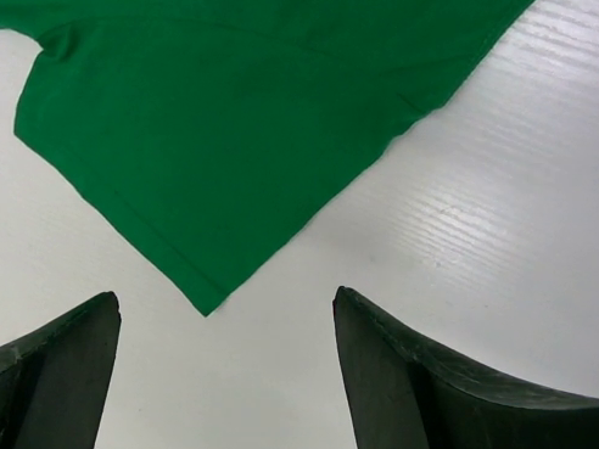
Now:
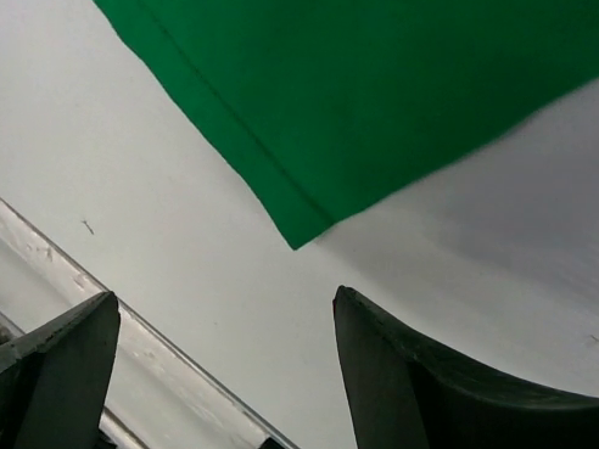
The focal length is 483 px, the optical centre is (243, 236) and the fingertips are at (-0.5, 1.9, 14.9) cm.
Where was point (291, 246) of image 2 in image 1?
[203, 314]
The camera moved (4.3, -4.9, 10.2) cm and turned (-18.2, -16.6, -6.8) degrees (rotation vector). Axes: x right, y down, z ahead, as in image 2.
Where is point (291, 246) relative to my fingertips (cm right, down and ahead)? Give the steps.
Match in image 1: (203, 314)
Lens distortion: small
With the camera's turn undone = (203, 314) rotated by (18.2, 16.6, 6.8) degrees = (346, 162)
Parallax in y = 162 − 246 = -84 px
Pixels from centre = 162 − 236 = -74 px
Depth = (focal length × move down − pixels from centre × move ahead) ÷ parallax = (483 × (-4.9) − (-74) × 10.2) ÷ (-84) = (-2366.7 − (-754.8)) ÷ (-84) = -1611.9 ÷ (-84) = 19.2 cm
Right of the camera = (x − centre x) × depth ÷ focal length = (291 − 243) × 19.2 ÷ 483 = 1.9 cm
Down from the camera = (y − centre y) × depth ÷ focal length = (246 − 236) × 19.2 ÷ 483 = 0.4 cm
From the fingertips = (right, down, depth) − fingertips = (1.9, 0.4, 19.2) − (-0.5, 1.9, 14.9) = (2.4, -1.5, 4.3) cm
If I closed now, would that point be between the fingertips? no
